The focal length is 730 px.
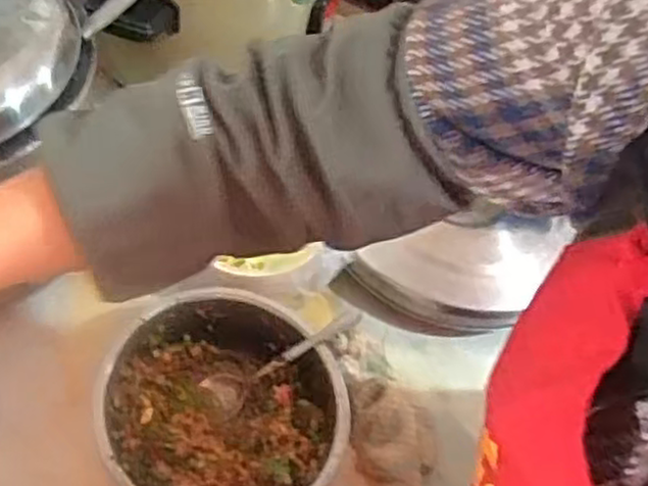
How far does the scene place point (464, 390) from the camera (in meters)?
0.763

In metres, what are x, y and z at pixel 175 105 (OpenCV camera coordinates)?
(-0.075, -0.069, 0.353)

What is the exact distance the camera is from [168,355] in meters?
0.689

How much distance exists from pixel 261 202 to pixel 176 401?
35.9 cm

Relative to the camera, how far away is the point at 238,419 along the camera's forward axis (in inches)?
27.27

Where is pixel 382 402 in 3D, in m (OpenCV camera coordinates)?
(0.047, 0.143, 0.712)

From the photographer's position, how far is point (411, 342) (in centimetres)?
79.4

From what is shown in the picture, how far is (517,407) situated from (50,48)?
46.6 cm

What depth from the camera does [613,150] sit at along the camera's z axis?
304 millimetres

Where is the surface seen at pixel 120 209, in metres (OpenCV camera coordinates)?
(-0.098, -0.016, 0.340)

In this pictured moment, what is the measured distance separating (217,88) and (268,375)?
390mm

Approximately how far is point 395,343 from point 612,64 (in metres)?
0.536

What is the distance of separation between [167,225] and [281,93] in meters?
0.086

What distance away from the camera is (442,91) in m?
0.322

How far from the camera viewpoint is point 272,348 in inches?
28.05

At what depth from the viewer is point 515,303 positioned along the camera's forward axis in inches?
30.07

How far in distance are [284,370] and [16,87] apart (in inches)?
13.61

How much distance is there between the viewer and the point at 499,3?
0.311 meters
